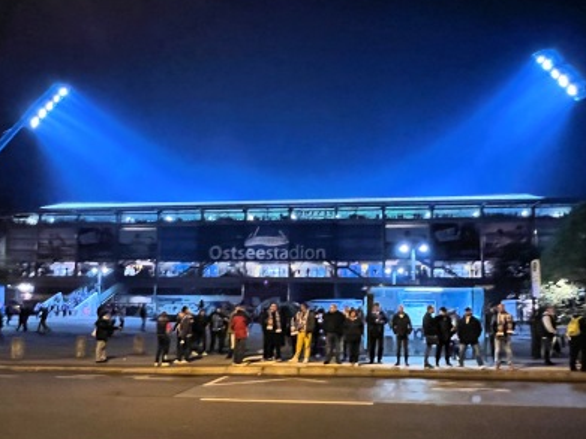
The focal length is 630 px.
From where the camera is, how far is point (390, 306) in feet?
68.6

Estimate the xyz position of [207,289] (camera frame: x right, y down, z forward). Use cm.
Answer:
(-1046, 866, 7587)

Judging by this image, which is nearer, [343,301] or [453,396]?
[453,396]

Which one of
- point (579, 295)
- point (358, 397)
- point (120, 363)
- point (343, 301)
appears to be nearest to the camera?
point (358, 397)

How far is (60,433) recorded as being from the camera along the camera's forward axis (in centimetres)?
835

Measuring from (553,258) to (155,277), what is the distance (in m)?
48.3

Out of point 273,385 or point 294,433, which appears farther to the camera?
point 273,385

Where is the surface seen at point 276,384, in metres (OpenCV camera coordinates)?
(-0.38, 3.75, 14.00)

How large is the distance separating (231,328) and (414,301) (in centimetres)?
657

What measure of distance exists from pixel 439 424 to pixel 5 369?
42.1ft

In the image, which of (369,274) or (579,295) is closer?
(579,295)

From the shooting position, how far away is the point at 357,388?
527 inches

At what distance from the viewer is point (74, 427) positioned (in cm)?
878

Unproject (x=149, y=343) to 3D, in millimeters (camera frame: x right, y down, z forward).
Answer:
(-6151, 5324, 26257)

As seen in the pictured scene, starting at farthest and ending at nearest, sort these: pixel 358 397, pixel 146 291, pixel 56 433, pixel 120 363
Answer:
pixel 146 291 > pixel 120 363 > pixel 358 397 > pixel 56 433

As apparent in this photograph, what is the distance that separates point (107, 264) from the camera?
256 ft

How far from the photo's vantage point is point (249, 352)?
2118 centimetres

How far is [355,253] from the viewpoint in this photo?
251 feet

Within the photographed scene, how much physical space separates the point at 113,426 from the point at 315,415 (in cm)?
316

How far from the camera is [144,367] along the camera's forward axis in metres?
17.0

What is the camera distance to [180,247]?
78.7 m

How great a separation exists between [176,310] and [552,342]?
168 ft

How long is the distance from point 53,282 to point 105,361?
6362 cm
